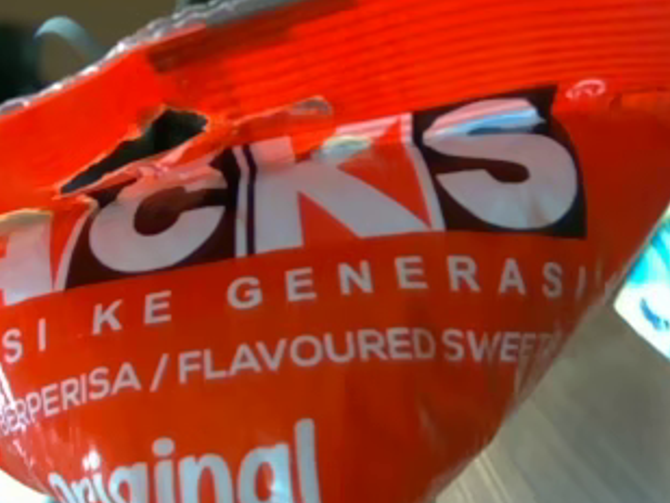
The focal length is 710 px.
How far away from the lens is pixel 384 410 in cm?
6.7

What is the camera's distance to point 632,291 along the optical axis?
0.34m

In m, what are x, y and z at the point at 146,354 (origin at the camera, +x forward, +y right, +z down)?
(0.069, -0.019, 0.010)

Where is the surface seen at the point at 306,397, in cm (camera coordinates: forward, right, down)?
(6.6, -0.3, 1.4)

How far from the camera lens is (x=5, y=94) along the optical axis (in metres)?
0.41

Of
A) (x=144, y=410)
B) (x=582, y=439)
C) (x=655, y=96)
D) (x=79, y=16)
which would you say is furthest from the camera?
(x=79, y=16)

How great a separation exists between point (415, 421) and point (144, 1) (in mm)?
952

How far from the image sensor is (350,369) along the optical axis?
0.07 m

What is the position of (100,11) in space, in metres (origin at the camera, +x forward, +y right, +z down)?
(0.914, -0.312, -0.319)

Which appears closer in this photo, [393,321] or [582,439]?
[393,321]

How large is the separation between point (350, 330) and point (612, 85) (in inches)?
1.75

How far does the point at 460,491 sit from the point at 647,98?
0.45 m

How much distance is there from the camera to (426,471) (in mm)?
67

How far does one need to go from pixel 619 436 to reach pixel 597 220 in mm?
317

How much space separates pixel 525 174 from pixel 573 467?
1.140 ft

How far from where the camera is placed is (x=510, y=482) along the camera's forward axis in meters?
0.44

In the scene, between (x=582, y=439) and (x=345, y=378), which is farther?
(x=582, y=439)

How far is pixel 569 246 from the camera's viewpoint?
7.8 cm

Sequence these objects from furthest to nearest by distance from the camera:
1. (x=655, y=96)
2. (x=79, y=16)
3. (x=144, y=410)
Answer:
(x=79, y=16) > (x=655, y=96) > (x=144, y=410)

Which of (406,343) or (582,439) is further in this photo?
(582,439)

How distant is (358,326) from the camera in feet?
0.23

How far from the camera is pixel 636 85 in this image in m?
0.09
